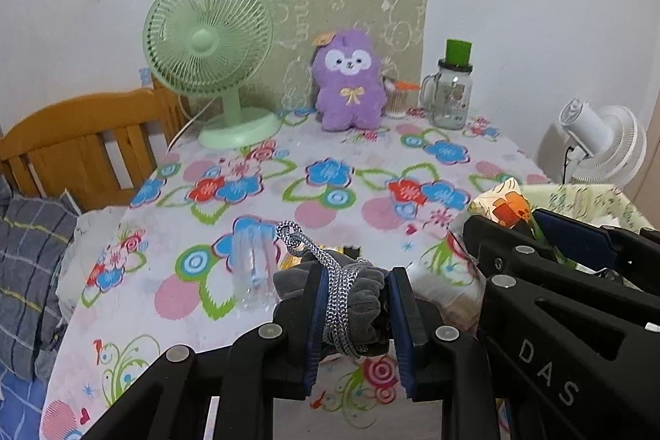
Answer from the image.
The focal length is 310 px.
Operator: Find the true width of the purple plush toy.
Robot: 0.128 metres.
Operator: Hey, which is nearer the camera, the toothpick holder or the green desk fan at (210, 46)?
Robot: The green desk fan.
Operator: What depth does the camera see the white fan at (606, 141) at?
Robot: 0.619 metres.
